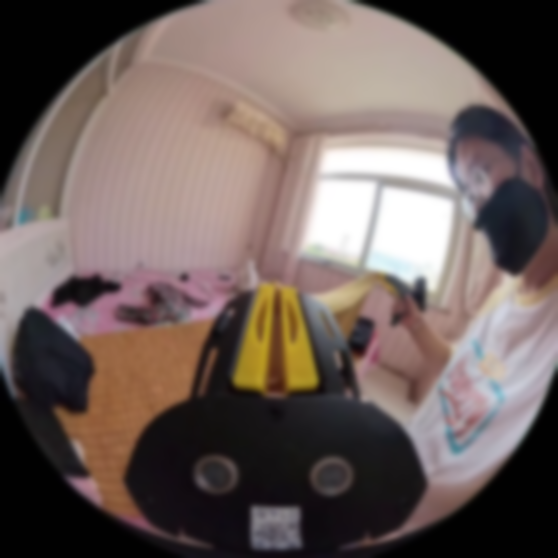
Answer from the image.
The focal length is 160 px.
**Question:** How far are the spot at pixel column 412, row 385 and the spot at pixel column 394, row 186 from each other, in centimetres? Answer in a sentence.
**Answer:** The distance is about 252 cm.

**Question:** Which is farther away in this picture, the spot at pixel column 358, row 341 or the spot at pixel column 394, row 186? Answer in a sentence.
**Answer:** That would be the spot at pixel column 394, row 186.

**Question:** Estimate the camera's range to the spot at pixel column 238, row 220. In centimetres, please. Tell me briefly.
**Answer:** Close to 210 cm.

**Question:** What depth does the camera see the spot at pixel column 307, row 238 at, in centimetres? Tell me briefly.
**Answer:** Somewhere near 233 cm.

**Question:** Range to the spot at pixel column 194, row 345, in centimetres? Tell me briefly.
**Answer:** Close to 80 cm.

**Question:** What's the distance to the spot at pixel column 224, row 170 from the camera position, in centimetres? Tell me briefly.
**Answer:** Somewhere near 166 cm.

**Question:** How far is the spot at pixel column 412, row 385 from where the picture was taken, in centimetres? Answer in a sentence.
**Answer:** The camera is 140 cm from the spot at pixel column 412, row 385.

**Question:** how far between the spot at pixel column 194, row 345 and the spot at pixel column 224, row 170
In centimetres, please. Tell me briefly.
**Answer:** About 197 cm.

